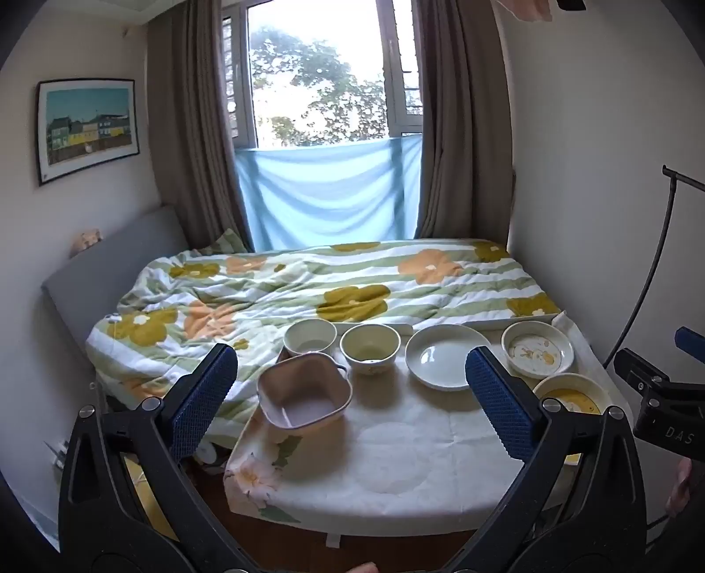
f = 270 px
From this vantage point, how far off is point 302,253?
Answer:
4.6 feet
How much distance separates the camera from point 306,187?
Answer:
5.4 feet
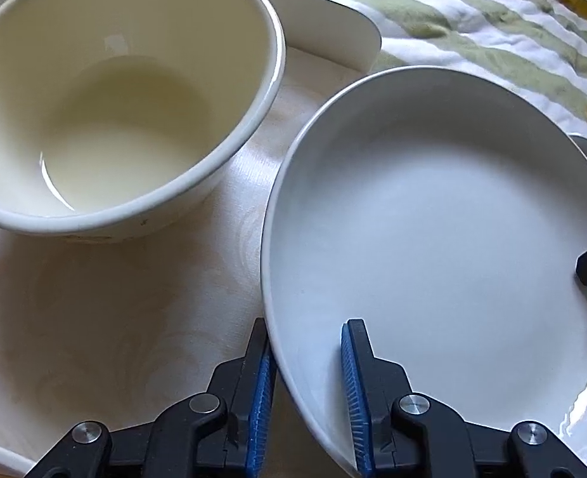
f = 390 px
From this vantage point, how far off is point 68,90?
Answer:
0.5 feet
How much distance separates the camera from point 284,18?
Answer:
0.5 feet
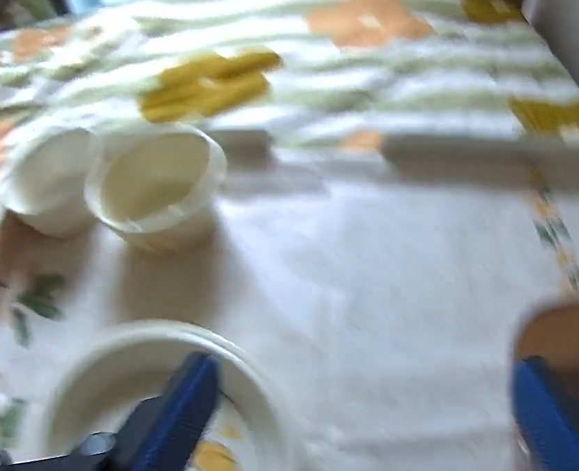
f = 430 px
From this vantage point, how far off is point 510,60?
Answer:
2.8 feet
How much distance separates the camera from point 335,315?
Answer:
1.0 feet
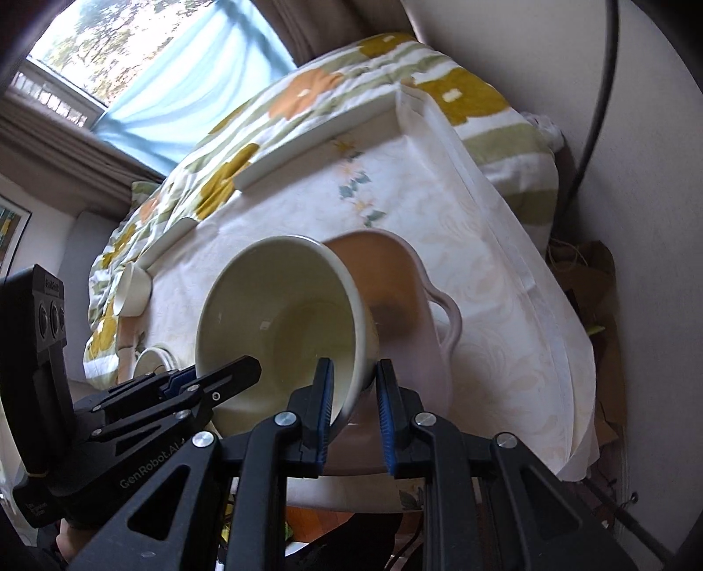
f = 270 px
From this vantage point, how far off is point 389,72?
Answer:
2.0 feet
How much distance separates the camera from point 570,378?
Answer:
0.4 feet
